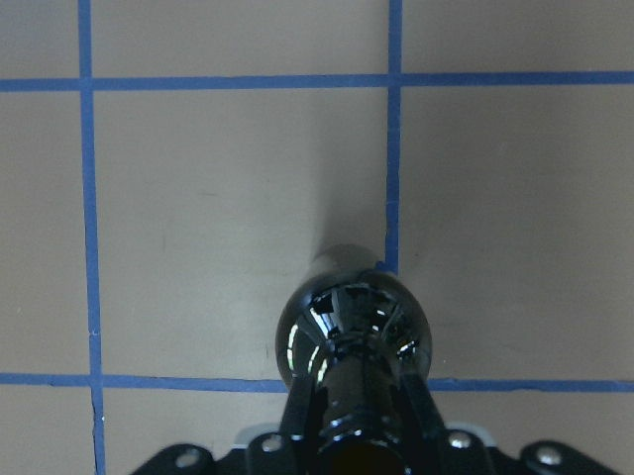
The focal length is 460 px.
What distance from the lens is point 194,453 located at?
0.108 meters

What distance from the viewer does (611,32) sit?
0.341 m

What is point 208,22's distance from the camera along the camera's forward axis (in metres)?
0.351

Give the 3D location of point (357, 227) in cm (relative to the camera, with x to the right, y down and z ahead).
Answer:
(2.8, -0.8, 36.0)

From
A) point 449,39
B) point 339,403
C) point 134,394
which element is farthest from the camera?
point 134,394

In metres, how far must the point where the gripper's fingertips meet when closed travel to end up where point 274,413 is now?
0.236

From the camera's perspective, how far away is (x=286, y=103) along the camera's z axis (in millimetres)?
354

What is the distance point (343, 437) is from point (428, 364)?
9.8cm

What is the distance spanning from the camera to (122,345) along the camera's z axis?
1.227 feet

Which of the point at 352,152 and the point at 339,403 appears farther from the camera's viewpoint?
the point at 352,152

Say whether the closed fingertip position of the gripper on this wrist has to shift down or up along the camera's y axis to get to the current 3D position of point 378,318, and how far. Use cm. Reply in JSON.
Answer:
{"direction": "up", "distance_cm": 2.5}

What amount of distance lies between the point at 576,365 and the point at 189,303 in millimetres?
312

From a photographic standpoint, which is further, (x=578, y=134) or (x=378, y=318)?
(x=578, y=134)

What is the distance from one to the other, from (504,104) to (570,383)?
22.6cm

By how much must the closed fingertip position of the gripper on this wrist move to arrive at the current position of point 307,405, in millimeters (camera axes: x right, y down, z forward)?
(-16, -8, -24)

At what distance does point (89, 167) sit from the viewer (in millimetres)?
363

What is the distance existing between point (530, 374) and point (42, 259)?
40.4cm

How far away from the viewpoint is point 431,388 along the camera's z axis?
0.368 metres

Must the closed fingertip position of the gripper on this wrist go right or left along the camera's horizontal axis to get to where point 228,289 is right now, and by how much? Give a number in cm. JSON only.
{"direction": "left", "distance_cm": 8.6}

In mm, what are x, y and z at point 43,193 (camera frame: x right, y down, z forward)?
(-223, -35, 366)

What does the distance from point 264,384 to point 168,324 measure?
9.2 cm

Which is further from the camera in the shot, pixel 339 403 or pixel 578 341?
pixel 578 341

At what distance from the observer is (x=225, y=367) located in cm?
37.2

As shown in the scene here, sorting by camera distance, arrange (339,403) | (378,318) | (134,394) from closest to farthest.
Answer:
(339,403) → (378,318) → (134,394)

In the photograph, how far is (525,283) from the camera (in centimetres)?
35.9

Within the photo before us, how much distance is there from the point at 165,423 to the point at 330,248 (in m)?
0.199

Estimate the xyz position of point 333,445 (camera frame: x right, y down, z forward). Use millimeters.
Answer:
(3, 51, 112)
